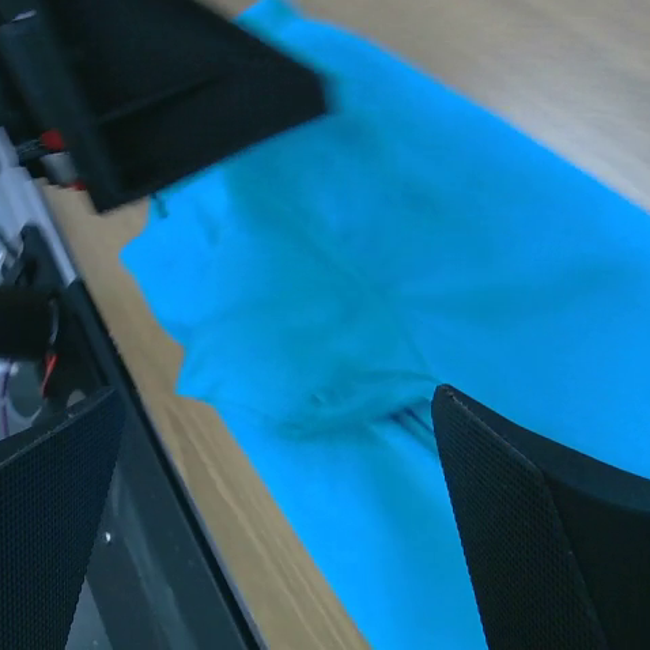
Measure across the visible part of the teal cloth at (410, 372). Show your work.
Actual size: about 22.9 cm
Endpoints: (303, 541), (550, 153)
Size in pixels = sqrt((550 - 303)^2 + (541 - 153)^2) = 460 px
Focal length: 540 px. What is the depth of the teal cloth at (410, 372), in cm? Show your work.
Depth = focal length * actual size / size in pixels = 540 * 22.9 / 460 = 26.9 cm
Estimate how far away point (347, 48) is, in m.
0.292
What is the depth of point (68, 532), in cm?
11.2
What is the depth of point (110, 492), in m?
0.403
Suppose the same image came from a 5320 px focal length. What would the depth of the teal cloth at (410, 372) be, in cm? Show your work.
Depth = focal length * actual size / size in pixels = 5320 * 22.9 / 460 = 264.8 cm
